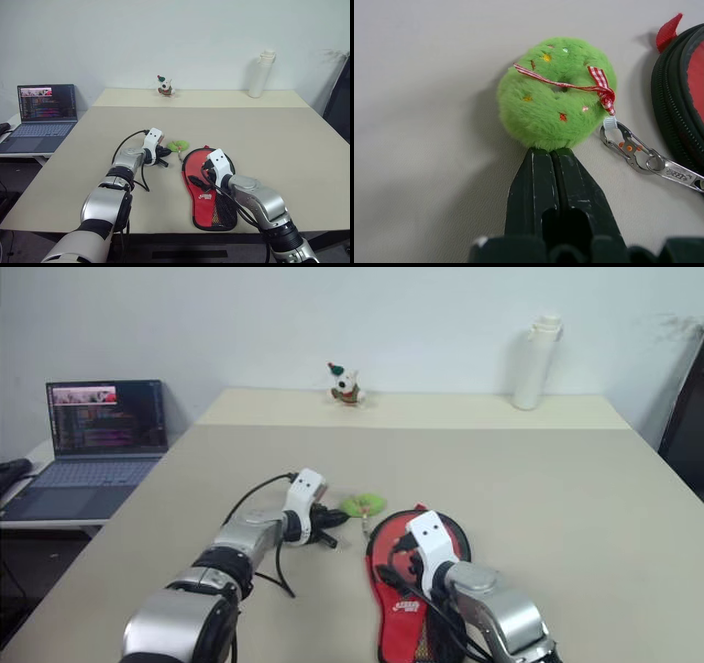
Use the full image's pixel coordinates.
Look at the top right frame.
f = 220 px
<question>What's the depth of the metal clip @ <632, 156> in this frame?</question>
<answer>About 11.3 centimeters</answer>
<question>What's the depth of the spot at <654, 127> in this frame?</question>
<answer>About 12.8 centimeters</answer>
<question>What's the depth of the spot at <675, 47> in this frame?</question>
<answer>About 14.5 centimeters</answer>
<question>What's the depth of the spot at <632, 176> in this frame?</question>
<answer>About 11.3 centimeters</answer>
